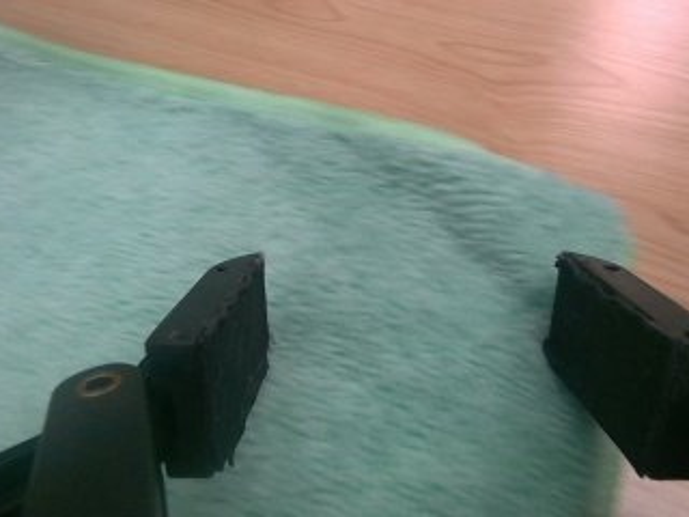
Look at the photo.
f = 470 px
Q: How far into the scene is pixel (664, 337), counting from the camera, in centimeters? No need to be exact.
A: 6 centimeters
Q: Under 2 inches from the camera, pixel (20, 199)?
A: no
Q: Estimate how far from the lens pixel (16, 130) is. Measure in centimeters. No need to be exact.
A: 14 centimeters
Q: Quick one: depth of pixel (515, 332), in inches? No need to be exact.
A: 4 inches
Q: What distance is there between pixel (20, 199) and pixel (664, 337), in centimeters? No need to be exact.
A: 14 centimeters
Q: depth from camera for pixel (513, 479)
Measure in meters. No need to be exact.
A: 0.08 meters
